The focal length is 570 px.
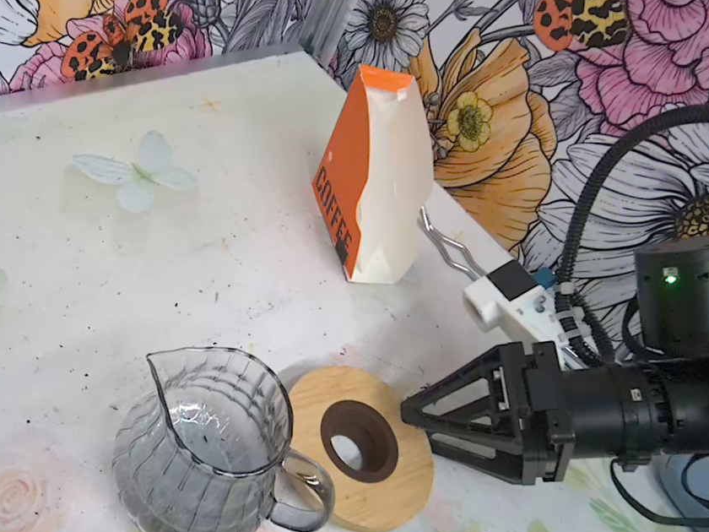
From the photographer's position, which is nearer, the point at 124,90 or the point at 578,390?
the point at 578,390

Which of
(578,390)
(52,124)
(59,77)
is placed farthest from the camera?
(59,77)

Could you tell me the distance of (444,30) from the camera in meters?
0.76

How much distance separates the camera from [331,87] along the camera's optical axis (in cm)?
76.6

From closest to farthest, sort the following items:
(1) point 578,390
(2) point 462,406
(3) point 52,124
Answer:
(1) point 578,390
(2) point 462,406
(3) point 52,124

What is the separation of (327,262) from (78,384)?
0.27 meters

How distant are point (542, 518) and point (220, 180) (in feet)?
1.31

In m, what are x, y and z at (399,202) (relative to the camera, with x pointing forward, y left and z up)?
(0.541, -0.033, 0.051)

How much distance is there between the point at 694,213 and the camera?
669 millimetres

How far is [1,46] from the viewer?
49.6 centimetres

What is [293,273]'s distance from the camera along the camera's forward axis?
534 mm

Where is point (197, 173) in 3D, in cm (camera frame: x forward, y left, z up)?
(55.7, 15.9, 8.6)

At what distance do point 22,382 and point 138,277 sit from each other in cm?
12.9

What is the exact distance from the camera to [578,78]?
0.69 metres

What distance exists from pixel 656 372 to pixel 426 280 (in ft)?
0.77

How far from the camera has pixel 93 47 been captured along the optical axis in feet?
1.90

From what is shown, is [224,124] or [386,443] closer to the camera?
[386,443]

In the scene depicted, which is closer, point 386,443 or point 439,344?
point 386,443

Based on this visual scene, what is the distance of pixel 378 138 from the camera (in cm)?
52.0

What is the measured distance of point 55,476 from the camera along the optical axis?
321 millimetres

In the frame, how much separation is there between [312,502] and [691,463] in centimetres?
36.4

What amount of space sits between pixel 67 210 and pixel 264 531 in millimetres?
296

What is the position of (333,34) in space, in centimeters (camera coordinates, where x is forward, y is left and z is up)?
(84.3, 4.0, 29.8)
